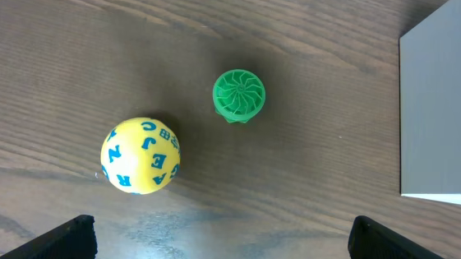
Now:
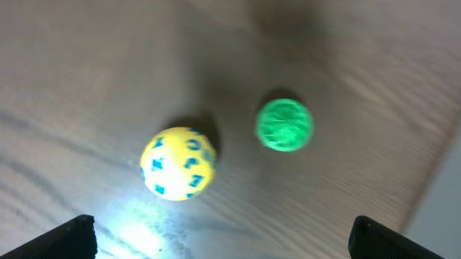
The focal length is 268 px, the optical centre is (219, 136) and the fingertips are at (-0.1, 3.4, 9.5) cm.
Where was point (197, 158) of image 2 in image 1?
[155, 137]
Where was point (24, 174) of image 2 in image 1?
out of view
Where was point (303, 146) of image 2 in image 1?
[263, 107]
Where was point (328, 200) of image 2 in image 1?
[308, 158]
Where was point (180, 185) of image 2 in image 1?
[143, 168]
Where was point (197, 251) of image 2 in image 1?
[190, 250]
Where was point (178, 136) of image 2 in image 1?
[131, 122]
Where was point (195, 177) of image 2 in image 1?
[156, 156]
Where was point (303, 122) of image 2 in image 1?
[257, 85]
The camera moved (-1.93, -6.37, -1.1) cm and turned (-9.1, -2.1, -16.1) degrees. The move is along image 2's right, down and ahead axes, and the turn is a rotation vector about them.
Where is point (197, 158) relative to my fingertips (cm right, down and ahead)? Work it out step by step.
Match in image 1: (155, 137)
Lens distortion: small
Without the rotation = (155, 137) rotated by (9.1, 2.1, 16.1) degrees = (172, 78)
Disparity in y = 78 − 158 = -80 px
Pixels from centre = 78 − 136 = -58 px
Depth = (focal length × move down − pixels from centre × move ahead) / disparity = (268 × (-6.37) − (-58) × (-1.1)) / (-80) = (-1707.16 − 63.8) / (-80) = -1770.96 / (-80) = 22.1 cm
Right of the camera = (x − centre x) × depth / focal length = (197 − 219) × 22.1 / 268 = -1.8 cm
Down from the camera = (y − centre y) × depth / focal length = (158 − 136) × 22.1 / 268 = 1.8 cm
Offset = (right, down, depth) − fingertips = (-1.8, 1.8, 22.1) − (-0.1, 3.4, 9.5) = (-1.7, -1.6, 12.6) cm
Would the fingertips close on that exact spot? no
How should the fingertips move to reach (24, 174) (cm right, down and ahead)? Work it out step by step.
Match in image 1: out of view, so can't triangulate
Depth ≈ 26.6 cm
Right of the camera ≈ -19.6 cm
Down from the camera ≈ 3.9 cm
Offset = (right, down, depth) − fingertips = (-19.6, 3.9, 26.6) − (-0.1, 3.4, 9.5) = (-19.5, 0.5, 17.1) cm
Would the fingertips close on that exact spot? no
